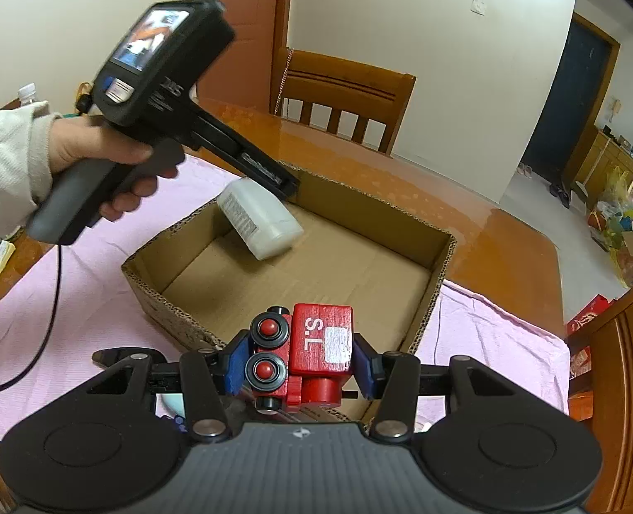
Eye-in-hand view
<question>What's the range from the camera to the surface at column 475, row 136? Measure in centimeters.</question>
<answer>170 cm.</answer>
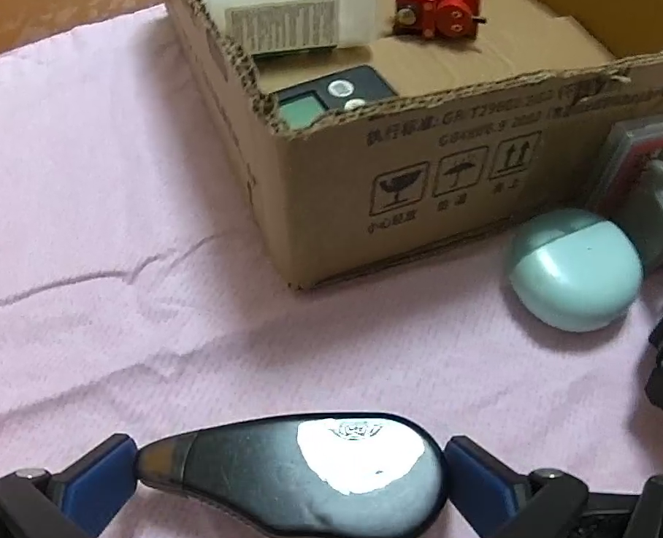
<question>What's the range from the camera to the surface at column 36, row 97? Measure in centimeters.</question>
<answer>27 cm.</answer>
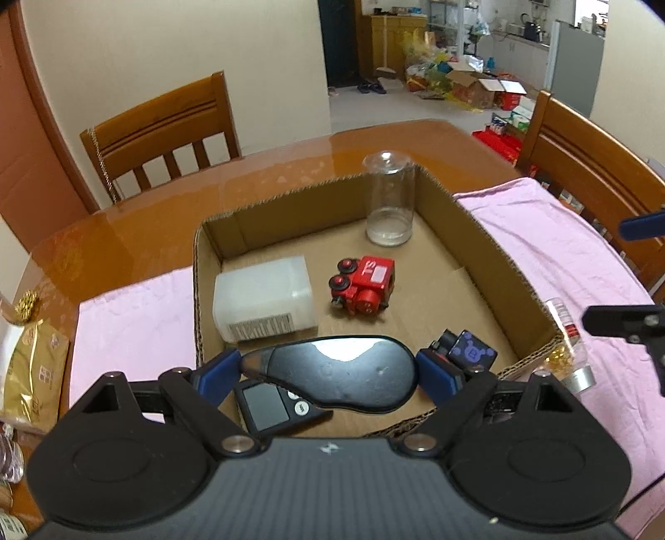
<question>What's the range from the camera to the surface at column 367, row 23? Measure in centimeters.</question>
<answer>260 cm.</answer>
